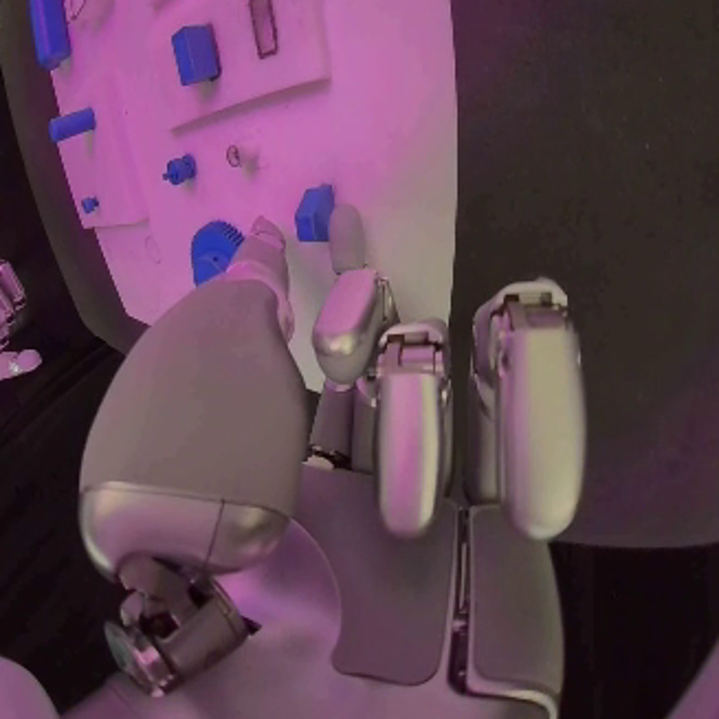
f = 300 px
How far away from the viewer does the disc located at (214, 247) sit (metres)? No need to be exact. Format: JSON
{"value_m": 0.16}
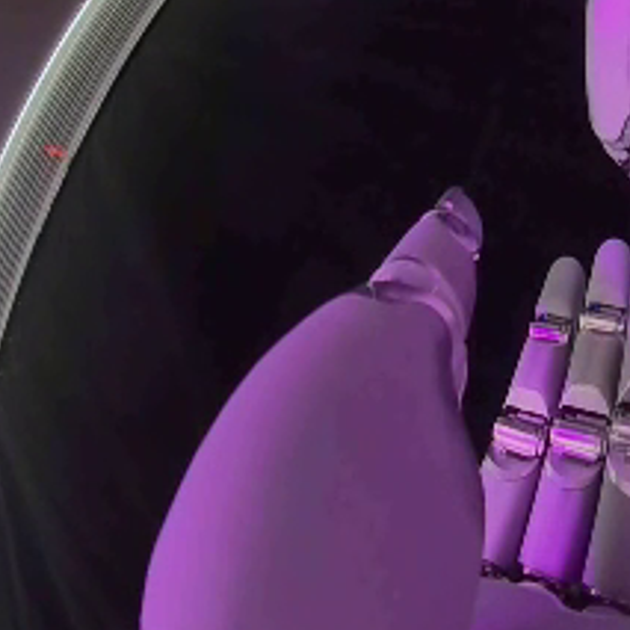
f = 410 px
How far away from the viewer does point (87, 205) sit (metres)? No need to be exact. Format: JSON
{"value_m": 1.05}
